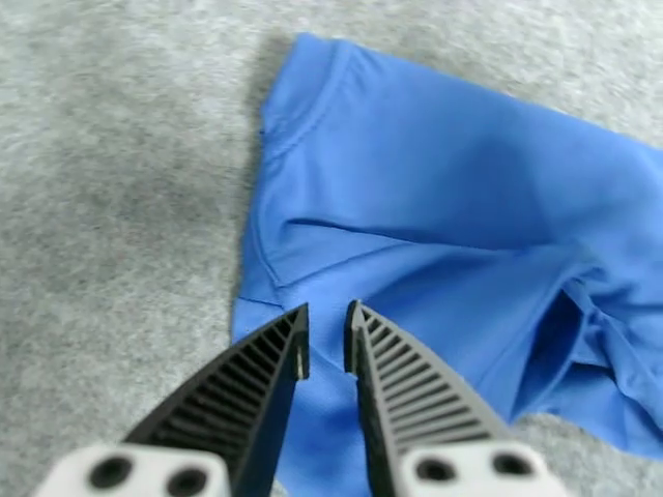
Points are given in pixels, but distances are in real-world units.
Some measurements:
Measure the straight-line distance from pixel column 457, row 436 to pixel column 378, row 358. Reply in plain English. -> My estimate is 2.6 cm.
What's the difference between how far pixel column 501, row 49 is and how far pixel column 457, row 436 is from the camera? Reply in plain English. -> Something like 16.9 cm.
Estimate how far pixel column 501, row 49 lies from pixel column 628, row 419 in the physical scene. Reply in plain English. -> Around 18.9 cm.
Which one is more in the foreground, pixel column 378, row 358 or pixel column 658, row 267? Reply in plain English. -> Pretty sure it's pixel column 378, row 358.
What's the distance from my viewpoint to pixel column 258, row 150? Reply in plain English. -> About 22.5 cm.
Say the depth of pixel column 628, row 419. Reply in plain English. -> 19.6 cm, roughly.
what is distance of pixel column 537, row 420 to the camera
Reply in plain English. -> The camera is 20.5 cm from pixel column 537, row 420.
